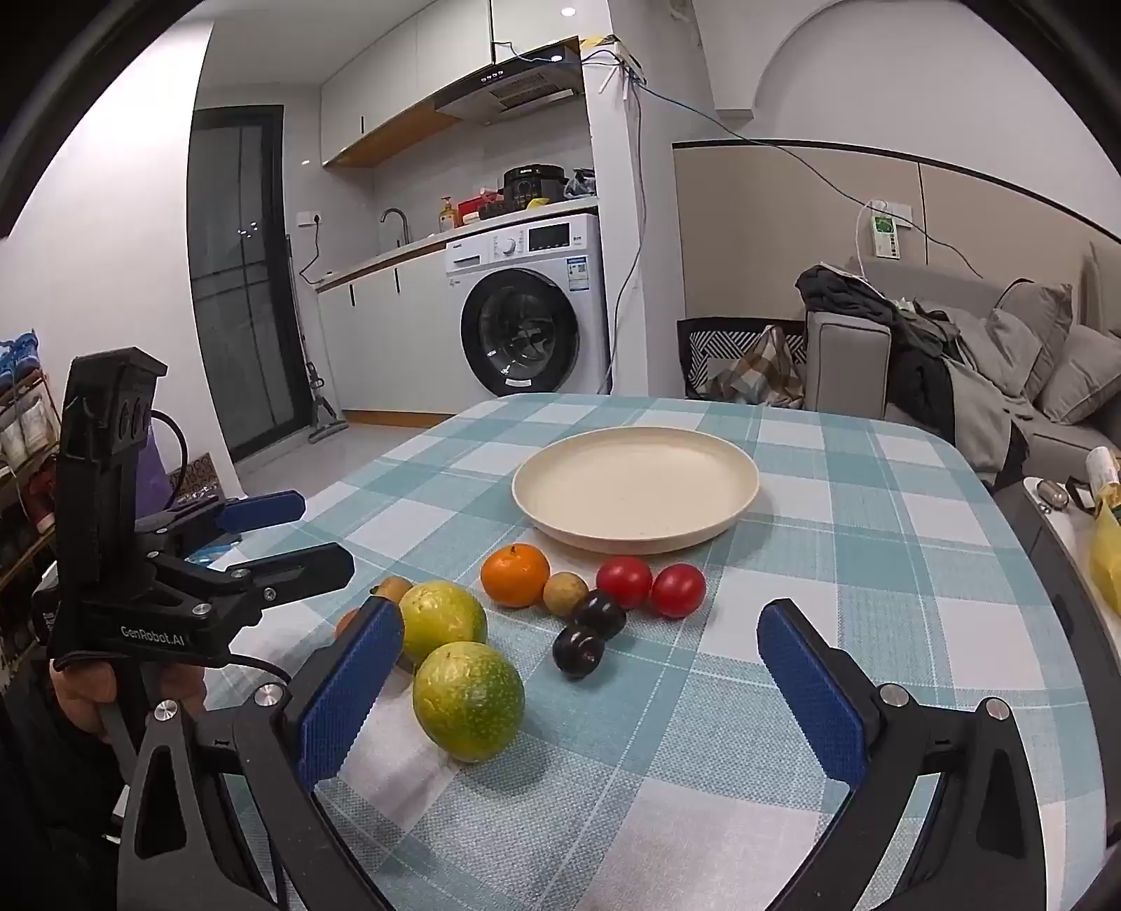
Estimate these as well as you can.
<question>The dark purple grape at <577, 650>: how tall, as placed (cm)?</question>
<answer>As it sits, the dark purple grape at <577, 650> is 2.3 cm tall.</answer>
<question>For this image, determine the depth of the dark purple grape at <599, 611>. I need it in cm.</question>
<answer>The dark purple grape at <599, 611> is at a depth of 21.1 cm.</answer>
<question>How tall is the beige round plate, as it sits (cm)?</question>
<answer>The beige round plate stands 2.9 cm high.</answer>
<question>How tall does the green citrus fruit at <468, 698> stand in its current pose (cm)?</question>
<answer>The green citrus fruit at <468, 698> rises 4.9 cm from the table.</answer>
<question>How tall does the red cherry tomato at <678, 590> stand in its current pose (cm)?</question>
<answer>The red cherry tomato at <678, 590> stands 2.7 cm high.</answer>
